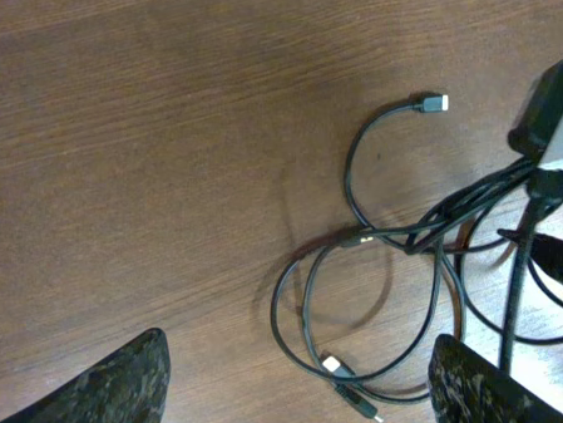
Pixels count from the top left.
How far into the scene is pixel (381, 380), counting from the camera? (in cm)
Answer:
Pixel (381, 380) sits about 39.8 centimeters away.
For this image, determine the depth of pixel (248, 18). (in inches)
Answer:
Looks like 13.8 inches.
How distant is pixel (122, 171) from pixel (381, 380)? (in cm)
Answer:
Best guess: 31.4 centimeters.
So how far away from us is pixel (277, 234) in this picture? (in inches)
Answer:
Looks like 14.7 inches.
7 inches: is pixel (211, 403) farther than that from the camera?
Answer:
Yes.
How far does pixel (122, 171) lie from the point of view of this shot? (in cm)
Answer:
Estimated at 35.9 centimeters.
